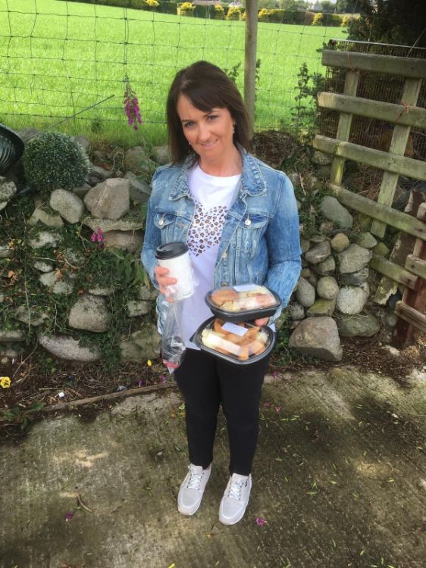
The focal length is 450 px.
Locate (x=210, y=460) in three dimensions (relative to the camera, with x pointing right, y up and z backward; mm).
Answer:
(-15, -1023, -2615)

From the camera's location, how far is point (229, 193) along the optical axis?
77.6 inches

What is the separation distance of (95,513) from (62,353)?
1.33 m

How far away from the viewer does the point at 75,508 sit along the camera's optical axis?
8.35 ft

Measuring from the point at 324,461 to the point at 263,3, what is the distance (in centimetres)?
640

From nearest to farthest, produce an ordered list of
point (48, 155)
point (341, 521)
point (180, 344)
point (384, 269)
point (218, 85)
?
point (218, 85)
point (180, 344)
point (341, 521)
point (48, 155)
point (384, 269)

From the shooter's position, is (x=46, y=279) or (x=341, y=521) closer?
(x=341, y=521)

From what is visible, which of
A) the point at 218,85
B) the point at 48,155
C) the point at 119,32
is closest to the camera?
the point at 218,85

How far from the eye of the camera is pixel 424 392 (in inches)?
137

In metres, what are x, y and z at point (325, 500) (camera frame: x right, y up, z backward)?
(0.65, -1.26, -2.63)

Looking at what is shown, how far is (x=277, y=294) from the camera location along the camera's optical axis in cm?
190

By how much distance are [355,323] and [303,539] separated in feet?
6.64

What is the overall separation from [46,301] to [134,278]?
26.8 inches

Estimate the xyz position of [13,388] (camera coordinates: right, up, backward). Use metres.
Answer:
(-1.48, -0.77, -3.35)

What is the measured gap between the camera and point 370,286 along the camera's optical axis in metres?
4.05

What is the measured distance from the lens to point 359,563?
232cm

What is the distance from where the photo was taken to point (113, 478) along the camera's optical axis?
8.97ft

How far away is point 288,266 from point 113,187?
5.85 ft

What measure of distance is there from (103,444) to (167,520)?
0.71 meters

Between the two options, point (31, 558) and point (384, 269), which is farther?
point (384, 269)

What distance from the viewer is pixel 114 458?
286cm

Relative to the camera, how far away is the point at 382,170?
4.30m

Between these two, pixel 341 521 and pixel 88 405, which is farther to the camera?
pixel 88 405
